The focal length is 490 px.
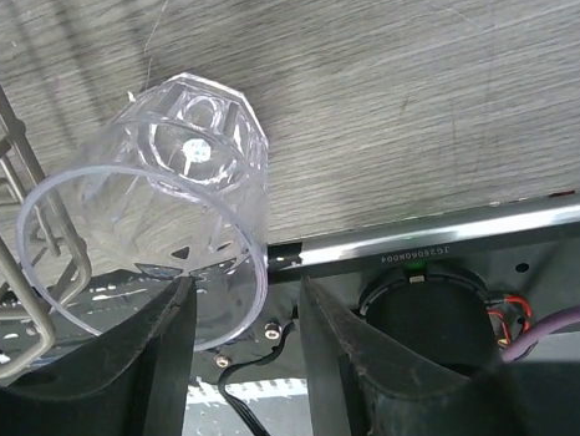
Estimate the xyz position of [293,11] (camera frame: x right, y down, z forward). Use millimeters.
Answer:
(1, -80, 191)

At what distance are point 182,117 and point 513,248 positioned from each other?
0.556 feet

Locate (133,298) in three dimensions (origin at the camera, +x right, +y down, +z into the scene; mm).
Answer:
(-96, 50, 294)

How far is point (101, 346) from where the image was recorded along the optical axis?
0.09 meters

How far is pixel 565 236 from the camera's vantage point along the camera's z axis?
0.24 metres

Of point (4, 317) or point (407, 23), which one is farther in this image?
point (4, 317)

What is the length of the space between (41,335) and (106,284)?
0.407 feet

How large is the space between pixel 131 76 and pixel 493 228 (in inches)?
7.33

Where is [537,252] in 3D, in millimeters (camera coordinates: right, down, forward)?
(120, 17, 246)

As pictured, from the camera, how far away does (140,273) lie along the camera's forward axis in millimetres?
280

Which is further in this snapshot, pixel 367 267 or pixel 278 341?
pixel 278 341

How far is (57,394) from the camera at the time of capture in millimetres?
60

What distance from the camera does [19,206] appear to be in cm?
25.2

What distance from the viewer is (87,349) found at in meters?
0.09

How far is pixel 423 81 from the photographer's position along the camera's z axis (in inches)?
8.08

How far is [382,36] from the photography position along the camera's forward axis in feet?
0.64

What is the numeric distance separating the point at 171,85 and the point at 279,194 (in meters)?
0.07

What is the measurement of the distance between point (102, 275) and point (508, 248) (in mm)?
225

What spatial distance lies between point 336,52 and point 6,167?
0.571ft

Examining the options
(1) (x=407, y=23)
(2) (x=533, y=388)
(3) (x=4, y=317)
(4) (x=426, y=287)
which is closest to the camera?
(2) (x=533, y=388)

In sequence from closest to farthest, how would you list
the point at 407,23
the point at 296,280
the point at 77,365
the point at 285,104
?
the point at 77,365
the point at 407,23
the point at 285,104
the point at 296,280

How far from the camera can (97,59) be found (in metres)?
0.21

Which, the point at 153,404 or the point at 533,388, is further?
the point at 153,404
